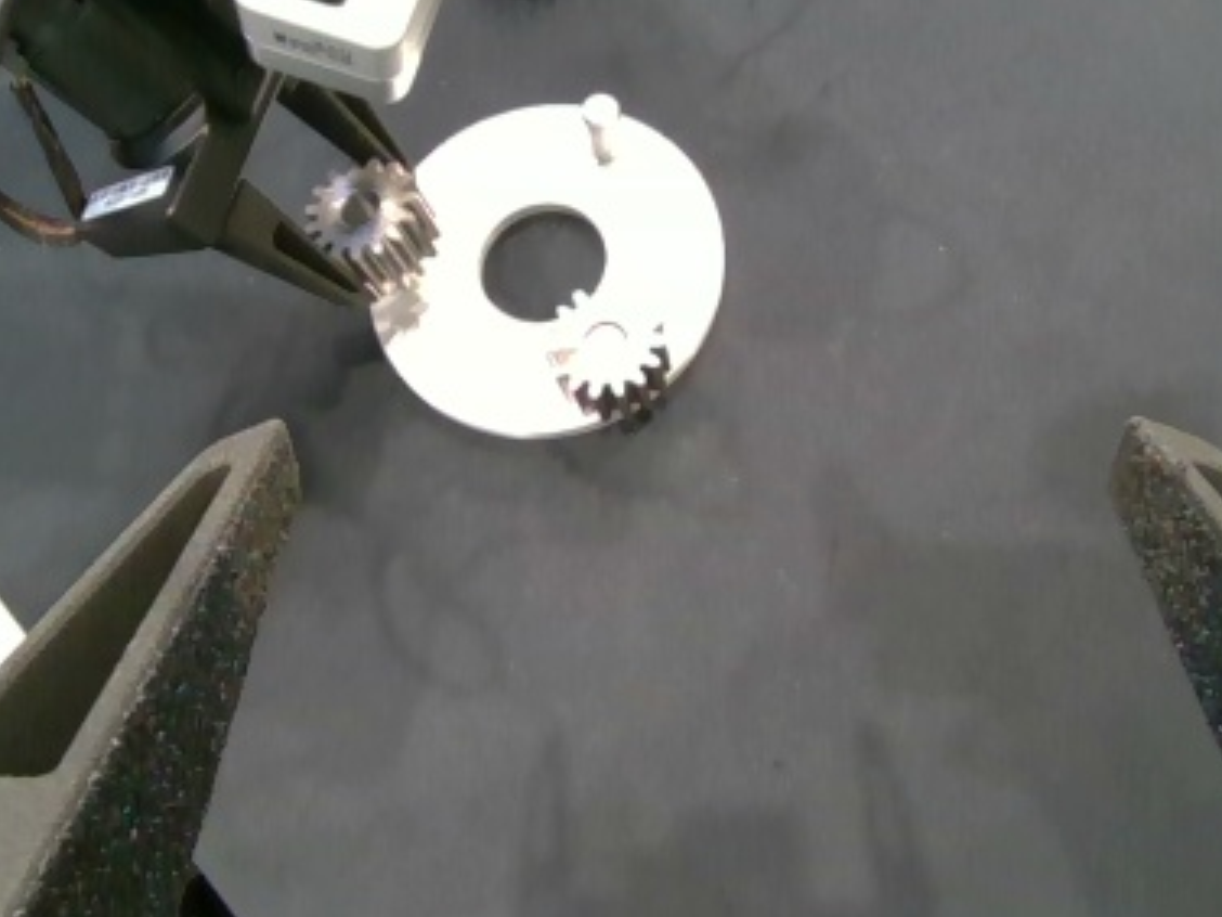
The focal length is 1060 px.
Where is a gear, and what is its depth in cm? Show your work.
Position in the image: (372, 212)
Opposite edges: (331, 175), (421, 265)
Span in the image = sqrt((421 - 331)**2 + (265 - 175)**2) = 127 px
Physical span ~ 4.4 cm
Depth = focal length * physical span / span in the image = 1060 * 4.4 / 127 = 36.7 cm
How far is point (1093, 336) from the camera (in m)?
0.37
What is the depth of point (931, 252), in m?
0.39
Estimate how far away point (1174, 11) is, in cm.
39.9
